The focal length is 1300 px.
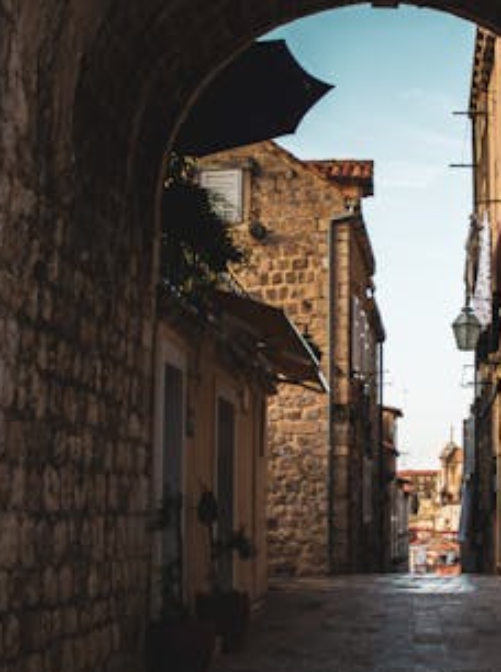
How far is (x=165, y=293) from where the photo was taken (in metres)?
8.89

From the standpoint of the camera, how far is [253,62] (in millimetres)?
10112

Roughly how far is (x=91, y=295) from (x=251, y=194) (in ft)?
45.0

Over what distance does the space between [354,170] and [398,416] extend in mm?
15122

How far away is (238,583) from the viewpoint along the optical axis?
1254 cm

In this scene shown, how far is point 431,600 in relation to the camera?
13.4m

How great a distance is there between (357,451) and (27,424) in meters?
15.9

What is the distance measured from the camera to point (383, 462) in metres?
30.4

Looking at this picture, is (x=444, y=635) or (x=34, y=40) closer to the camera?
(x=34, y=40)

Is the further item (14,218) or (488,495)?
(488,495)

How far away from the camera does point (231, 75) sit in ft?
33.7

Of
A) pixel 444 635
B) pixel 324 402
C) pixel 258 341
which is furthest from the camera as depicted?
pixel 324 402

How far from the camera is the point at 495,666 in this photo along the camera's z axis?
8772 millimetres

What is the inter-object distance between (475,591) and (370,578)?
3.51 m

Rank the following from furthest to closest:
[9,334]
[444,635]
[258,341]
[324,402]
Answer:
[324,402], [258,341], [444,635], [9,334]

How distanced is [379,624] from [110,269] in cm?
516

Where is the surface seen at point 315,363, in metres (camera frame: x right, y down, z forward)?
(0.65, 0.27, 12.97)

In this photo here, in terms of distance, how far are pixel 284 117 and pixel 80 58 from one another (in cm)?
429

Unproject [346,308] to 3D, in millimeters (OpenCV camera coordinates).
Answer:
(1498, -432, 20294)

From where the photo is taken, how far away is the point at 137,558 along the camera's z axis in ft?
26.5

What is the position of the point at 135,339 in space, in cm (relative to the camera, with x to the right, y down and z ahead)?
(-71, 1, 813)

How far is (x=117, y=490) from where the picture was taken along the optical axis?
7613mm
